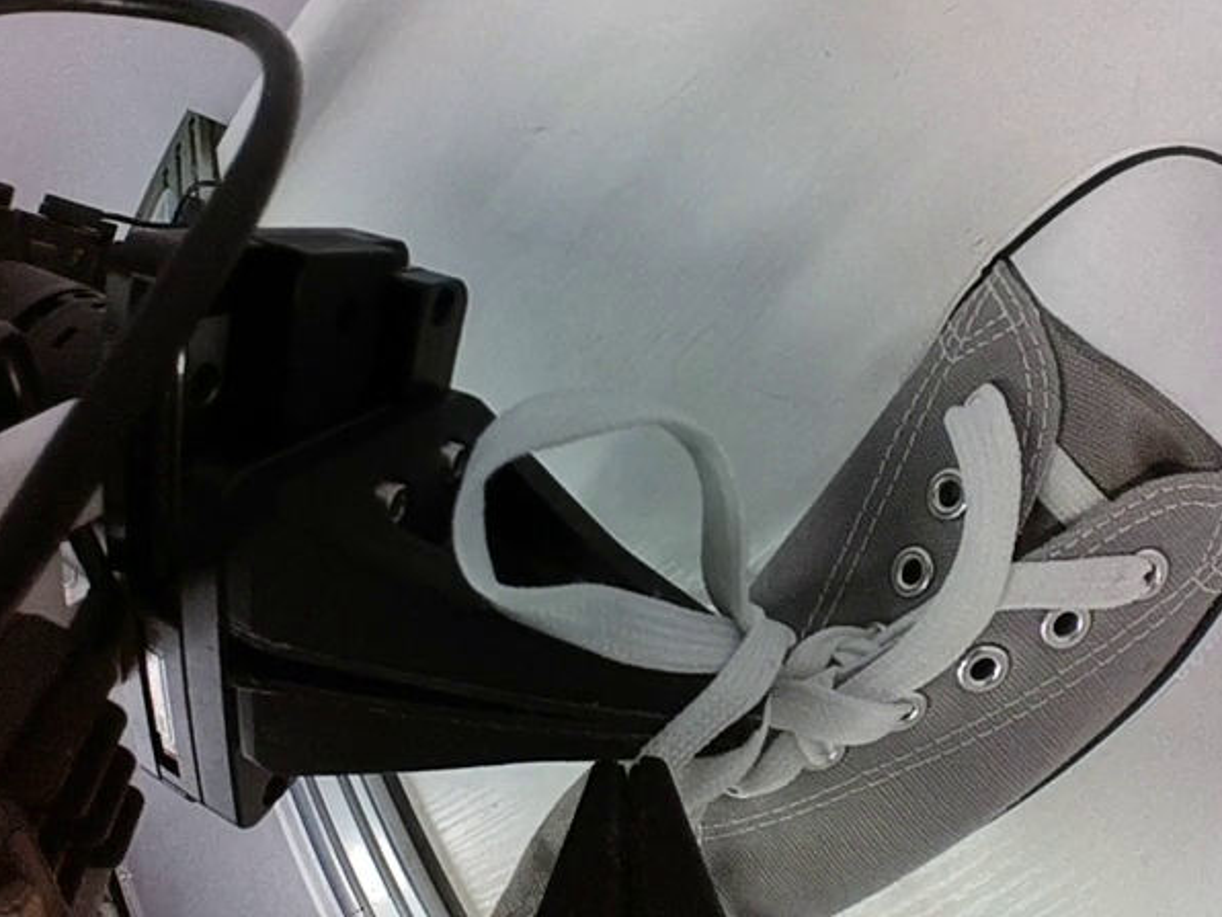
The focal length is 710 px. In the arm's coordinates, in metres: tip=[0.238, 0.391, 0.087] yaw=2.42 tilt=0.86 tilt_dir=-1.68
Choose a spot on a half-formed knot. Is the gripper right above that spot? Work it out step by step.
Half-formed knot: at (782, 688)
Where the gripper would land: (837, 685)
Offset right in the picture ≈ 0.008 m (measured parallel to the ground, though from here the point appears left of the landing spot)
Offset up in the picture ≈ 0.010 m
Picture right, in the arm's axes = (cos(yaw), sin(yaw)) = (cos(2.42), sin(2.42)) = (-0.751, 0.661)
Picture up, in the arm's axes = (-sin(yaw), cos(yaw)) = (-0.661, -0.751)
Move = offset right · picture right + offset up · picture up = 0.008 · (-0.751, 0.661) + 0.010 · (-0.661, -0.751) = (-0.013, -0.002) m
New position = tip + move = (0.238, 0.391) + (-0.013, -0.002) = (0.225, 0.389) m
Length of the move = √((-0.013)² + (-0.002)²) = 0.013 m
Lined up (within 0.02 m)? 0.013 < 0.02, so yes
